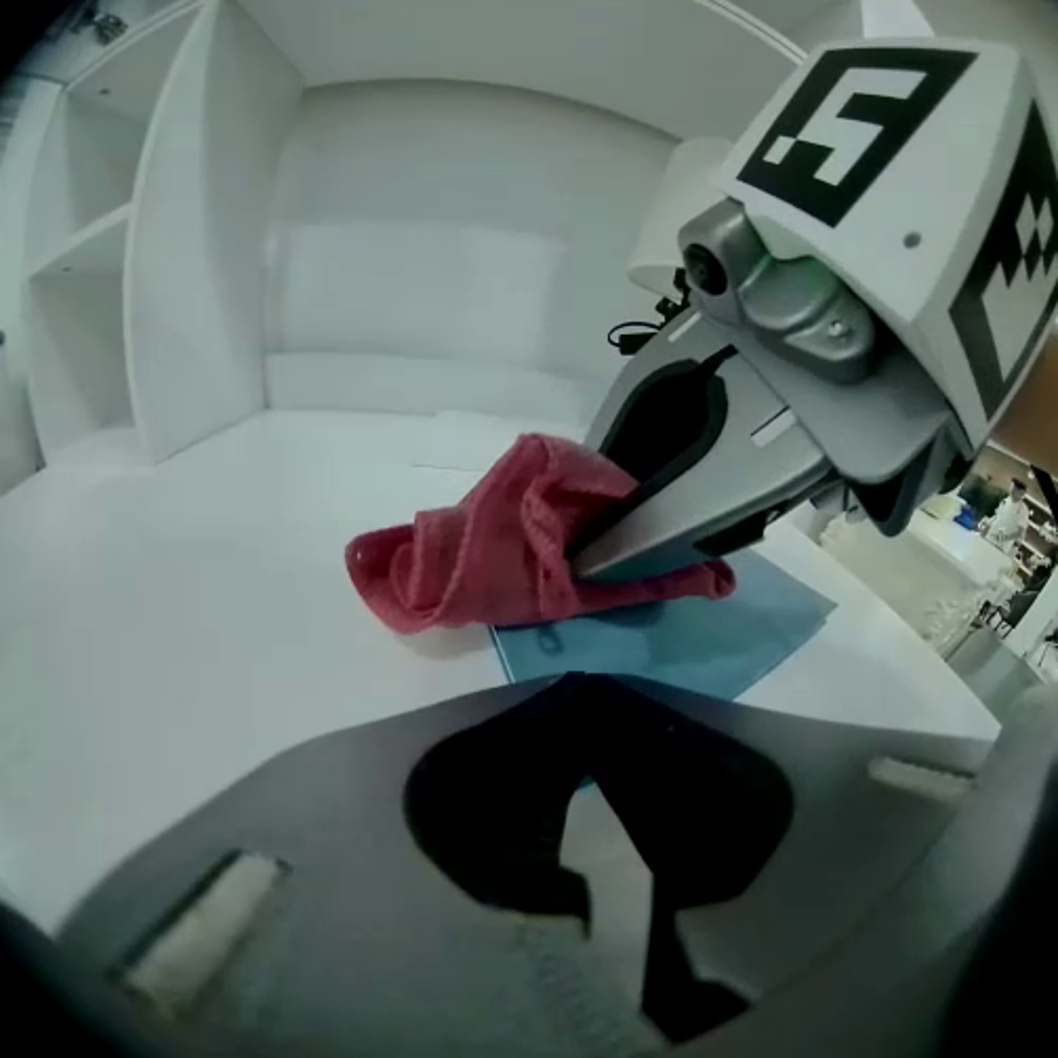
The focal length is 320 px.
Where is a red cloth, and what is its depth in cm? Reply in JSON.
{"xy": [482, 560], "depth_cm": 11.3}
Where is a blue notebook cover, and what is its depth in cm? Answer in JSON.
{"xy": [703, 646], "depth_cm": 13.8}
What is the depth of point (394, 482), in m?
0.224
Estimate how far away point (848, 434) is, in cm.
7.4
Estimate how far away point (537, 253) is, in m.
0.356
